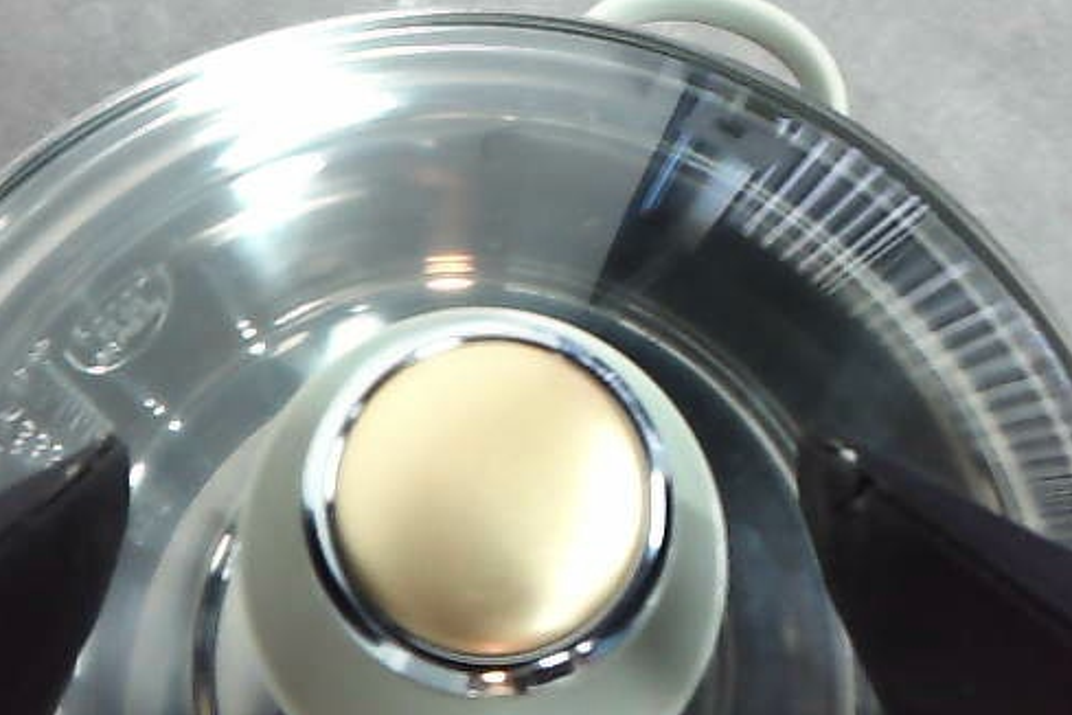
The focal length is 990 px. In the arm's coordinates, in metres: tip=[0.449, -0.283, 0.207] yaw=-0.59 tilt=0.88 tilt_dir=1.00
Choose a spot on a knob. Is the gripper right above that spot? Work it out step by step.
Knob: at (492, 512)
Where the gripper would land: (465, 463)
Gap right in the picture ≈ 0.003 m
Gap up in the picture ≈ -0.009 m
Picture right, in the arm's axes = (cos(yaw), sin(yaw)) = (cos(-0.59), sin(-0.59)) = (0.831, -0.556)
Picture up, in the arm's axes = (-sin(yaw), cos(yaw)) = (0.556, 0.831)
Move = gap right × picture right + gap up × picture up = 0.003 × (0.831, -0.556) + (-0.009) × (0.556, 0.831) = (-0.003, -0.009) m
Goal = tip + move = (0.449, -0.283) + (-0.003, -0.009) = (0.446, -0.292) m
Length of the move = √((-0.003)² + (-0.009)²) = 0.009 m
Lined up (within 0.02 m)? 0.009 < 0.02, so yes
